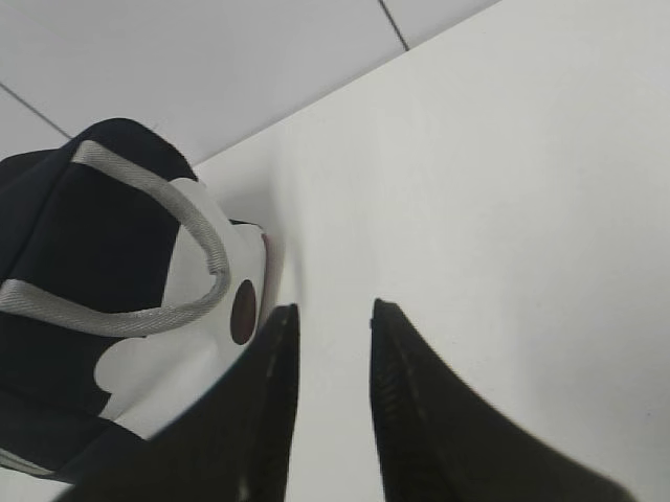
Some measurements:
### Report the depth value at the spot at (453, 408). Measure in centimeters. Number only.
7.7

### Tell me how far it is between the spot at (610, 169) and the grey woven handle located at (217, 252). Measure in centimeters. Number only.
27.7

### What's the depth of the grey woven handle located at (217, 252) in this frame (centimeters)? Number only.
37.3

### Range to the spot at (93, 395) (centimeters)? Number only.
32.7

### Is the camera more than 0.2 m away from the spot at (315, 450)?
yep

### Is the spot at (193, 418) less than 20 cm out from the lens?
yep

